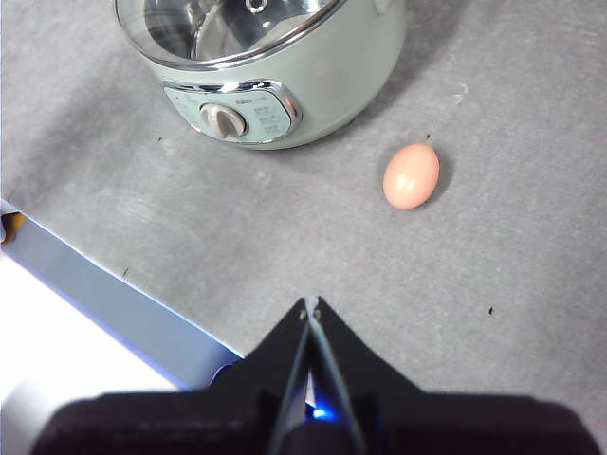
- Which side should I shove the lid from, left or right, so it slides out of the frame across the more distant side edge?
- Left.
- If the photo is trimmed a little at a time from the bottom, which of the lid or the egg @ (412, 171) gets cut off first?
- The egg.
- A gripper sweeps horizontally across the image from the right edge to the left edge. Which does it pass first, the lid or the egg @ (412, 171)?
- The egg.
